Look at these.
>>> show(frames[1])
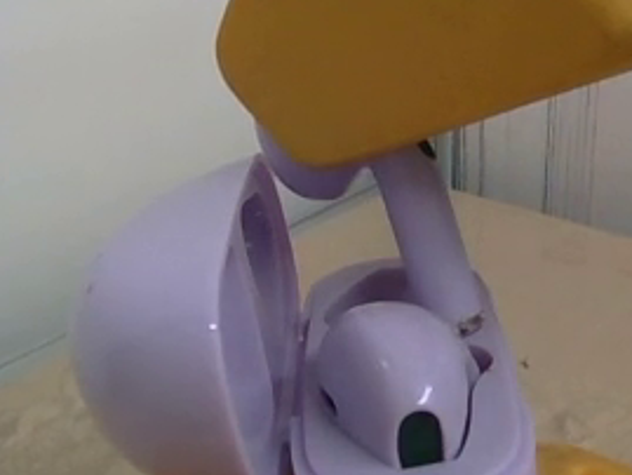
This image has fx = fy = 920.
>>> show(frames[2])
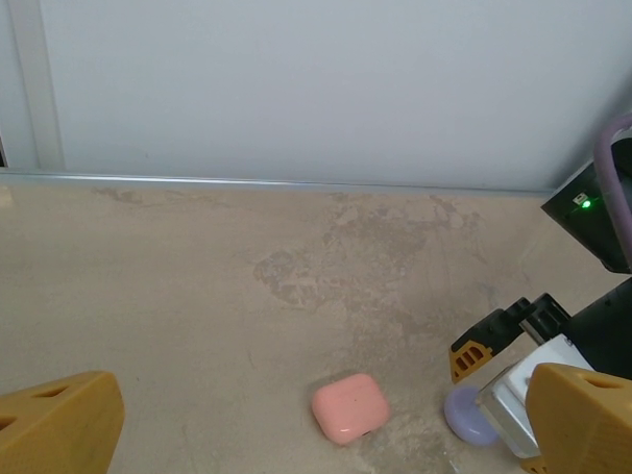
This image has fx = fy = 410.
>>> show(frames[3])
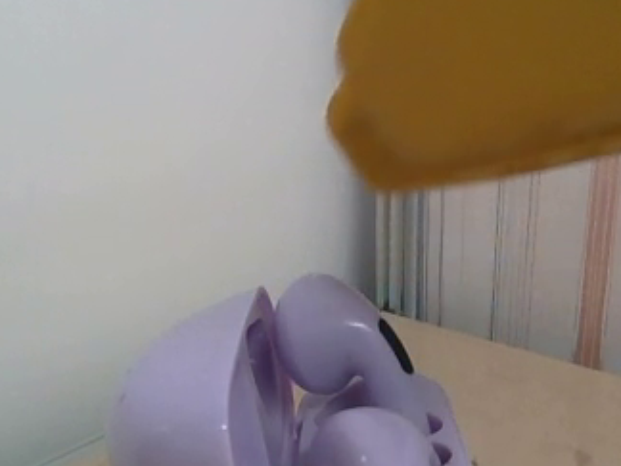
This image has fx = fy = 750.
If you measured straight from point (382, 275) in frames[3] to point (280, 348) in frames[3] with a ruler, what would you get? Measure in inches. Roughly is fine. Approximately 34 inches.
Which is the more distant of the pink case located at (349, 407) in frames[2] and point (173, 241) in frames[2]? Point (173, 241) in frames[2].
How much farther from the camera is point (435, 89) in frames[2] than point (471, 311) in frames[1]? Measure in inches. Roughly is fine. 21 inches.
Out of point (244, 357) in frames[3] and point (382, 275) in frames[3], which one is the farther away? Point (382, 275) in frames[3].
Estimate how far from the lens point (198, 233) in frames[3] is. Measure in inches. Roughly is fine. Approximately 31 inches.
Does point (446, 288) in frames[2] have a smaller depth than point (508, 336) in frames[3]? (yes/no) Yes.
